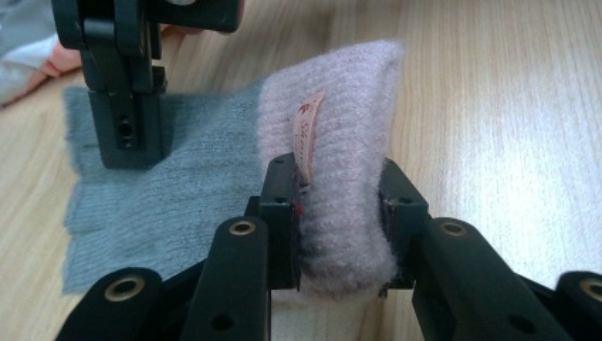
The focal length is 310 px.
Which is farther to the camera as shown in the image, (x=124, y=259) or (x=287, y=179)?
(x=124, y=259)

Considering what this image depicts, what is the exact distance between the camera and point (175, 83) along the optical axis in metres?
0.187

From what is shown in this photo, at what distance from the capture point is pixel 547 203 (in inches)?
4.15

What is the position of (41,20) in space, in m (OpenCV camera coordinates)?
(-0.168, -0.097, 0.198)

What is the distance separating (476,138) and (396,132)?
1.20 inches

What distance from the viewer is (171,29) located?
0.213 metres

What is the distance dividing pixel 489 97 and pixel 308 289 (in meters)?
0.107

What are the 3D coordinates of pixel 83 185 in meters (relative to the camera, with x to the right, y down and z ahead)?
(-0.111, 0.007, 0.156)

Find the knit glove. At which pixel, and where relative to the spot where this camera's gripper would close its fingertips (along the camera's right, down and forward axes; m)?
[215, 176], offset (-0.045, -0.005, 0.014)

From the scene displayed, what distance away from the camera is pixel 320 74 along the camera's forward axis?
0.111 meters

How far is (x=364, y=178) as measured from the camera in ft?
0.284

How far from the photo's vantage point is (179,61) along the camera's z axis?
19.5 cm

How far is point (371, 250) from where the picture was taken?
80 millimetres

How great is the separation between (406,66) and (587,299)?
11.6cm

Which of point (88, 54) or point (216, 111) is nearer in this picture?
point (88, 54)

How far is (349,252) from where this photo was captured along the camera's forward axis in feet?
0.264

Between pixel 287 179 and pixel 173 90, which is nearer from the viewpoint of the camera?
pixel 287 179

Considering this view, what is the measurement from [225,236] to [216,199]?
58 mm
